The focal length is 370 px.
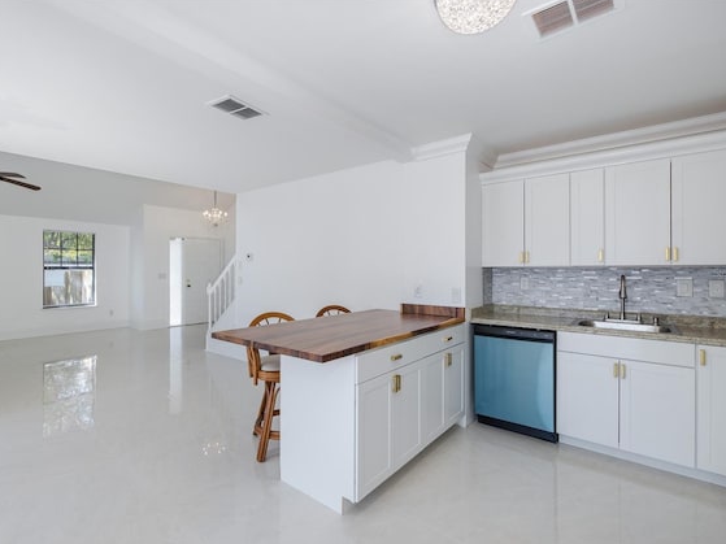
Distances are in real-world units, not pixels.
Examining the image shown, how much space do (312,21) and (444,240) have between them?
218cm

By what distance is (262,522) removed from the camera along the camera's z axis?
6.56 feet

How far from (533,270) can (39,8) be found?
12.9 ft

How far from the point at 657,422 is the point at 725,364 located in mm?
556

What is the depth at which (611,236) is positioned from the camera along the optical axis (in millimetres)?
3106

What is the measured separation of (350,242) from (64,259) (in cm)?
716

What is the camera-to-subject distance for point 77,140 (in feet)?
10.6

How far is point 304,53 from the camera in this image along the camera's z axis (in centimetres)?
205

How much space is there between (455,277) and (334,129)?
1.67 metres

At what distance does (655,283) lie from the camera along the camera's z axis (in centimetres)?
319

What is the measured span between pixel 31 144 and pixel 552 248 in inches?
190

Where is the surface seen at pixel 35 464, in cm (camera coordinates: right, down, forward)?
(-232, 136, 251)

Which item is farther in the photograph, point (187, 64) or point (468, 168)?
point (468, 168)

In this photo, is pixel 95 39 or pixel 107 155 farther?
pixel 107 155

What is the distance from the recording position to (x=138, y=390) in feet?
13.6

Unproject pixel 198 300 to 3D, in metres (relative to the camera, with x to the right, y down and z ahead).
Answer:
(-4.18, 0.72, 9.18)

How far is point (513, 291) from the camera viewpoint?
150 inches

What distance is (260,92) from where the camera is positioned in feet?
7.73

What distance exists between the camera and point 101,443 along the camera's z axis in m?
2.84

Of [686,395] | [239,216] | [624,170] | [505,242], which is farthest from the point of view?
[239,216]

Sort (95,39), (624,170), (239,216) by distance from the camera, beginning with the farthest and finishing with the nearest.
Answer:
(239,216) → (624,170) → (95,39)

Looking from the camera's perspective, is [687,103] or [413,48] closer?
[413,48]

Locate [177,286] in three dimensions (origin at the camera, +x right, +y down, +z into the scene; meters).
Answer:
(-4.61, 0.35, 8.98)
